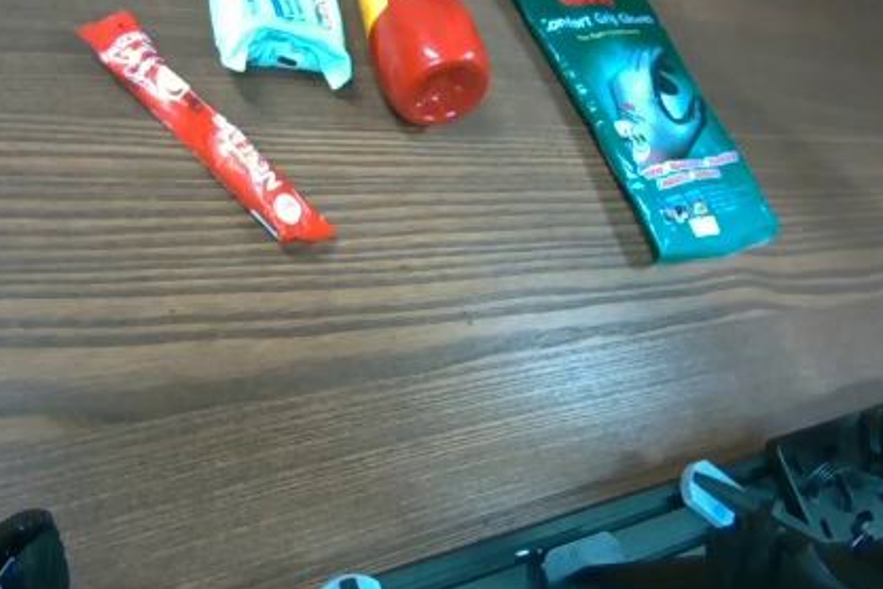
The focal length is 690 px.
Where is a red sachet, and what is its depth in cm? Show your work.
Position in the image: (214, 140)
Endpoints: (101, 22), (308, 240)
Apparent span = sqrt((308 - 101)**2 + (240 - 22)**2) = 301 px
Actual span ~ 14.7 cm
Distance = focal length * actual span / apparent span = 690 * 14.7 / 301 = 33.7 cm
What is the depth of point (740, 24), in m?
0.601
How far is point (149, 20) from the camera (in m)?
0.360
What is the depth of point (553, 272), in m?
0.402
